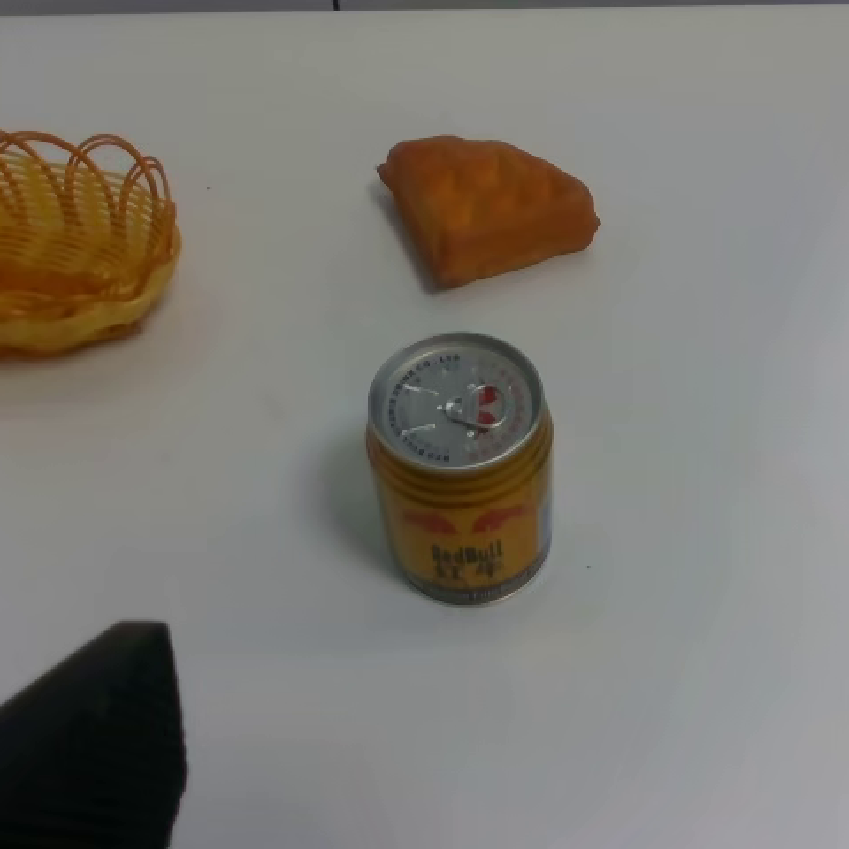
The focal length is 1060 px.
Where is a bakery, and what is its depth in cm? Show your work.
Location: (489, 206)
Edges: (400, 223), (568, 173)
Apparent size = sqrt((568 - 400)^2 + (223 - 173)^2) = 175 px
Real size: about 8.5 cm
Depth = focal length * real size / apparent size = 1060 * 8.5 / 175 = 51.5 cm
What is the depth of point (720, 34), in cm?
64.8
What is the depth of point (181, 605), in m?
0.407
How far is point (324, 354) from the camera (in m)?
0.487
